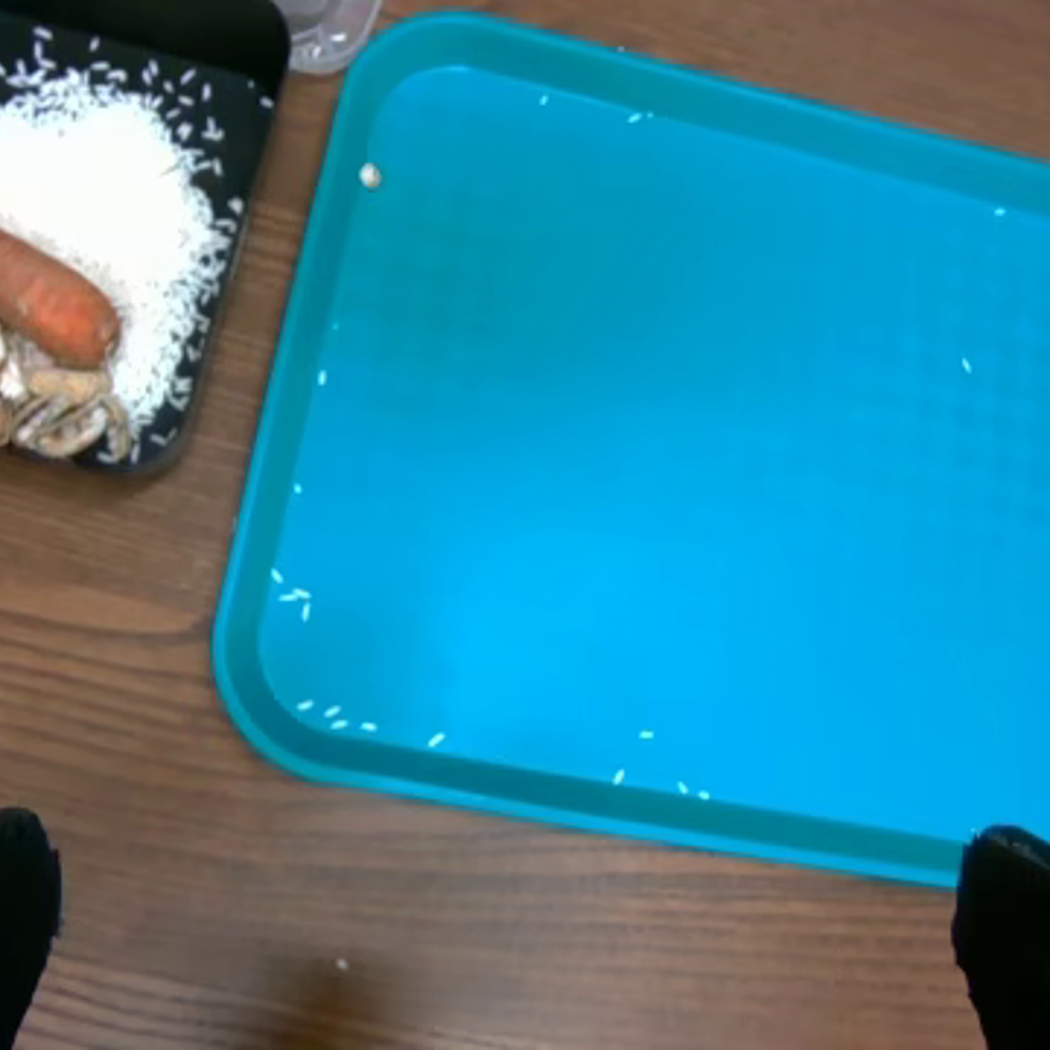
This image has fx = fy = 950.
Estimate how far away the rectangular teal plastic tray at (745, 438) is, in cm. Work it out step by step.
Physical size ≈ 30.4 cm
Edge pixels: (721, 849), (856, 114)
Size in pixels = √((856 - 721)² + (849 - 114)²) = 747 px
Depth = focal length × physical size / size in pixels = 950 × 30.4 / 747 = 38.7 cm
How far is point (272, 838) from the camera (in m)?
0.33
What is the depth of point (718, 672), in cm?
36.3
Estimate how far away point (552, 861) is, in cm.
34.5
